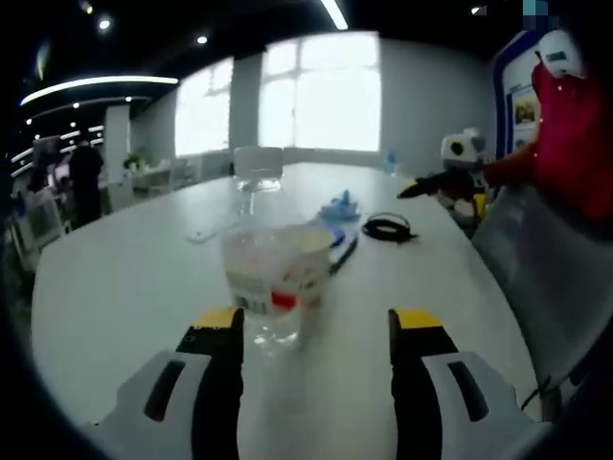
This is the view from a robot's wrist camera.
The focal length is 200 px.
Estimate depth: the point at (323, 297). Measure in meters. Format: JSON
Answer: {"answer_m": 0.243}
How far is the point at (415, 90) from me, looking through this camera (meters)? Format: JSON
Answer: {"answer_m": 1.841}
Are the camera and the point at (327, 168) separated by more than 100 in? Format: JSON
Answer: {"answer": false}
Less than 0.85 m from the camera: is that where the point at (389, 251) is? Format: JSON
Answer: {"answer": true}
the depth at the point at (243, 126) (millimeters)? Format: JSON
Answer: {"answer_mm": 2791}
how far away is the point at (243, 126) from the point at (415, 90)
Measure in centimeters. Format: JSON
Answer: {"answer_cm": 251.8}
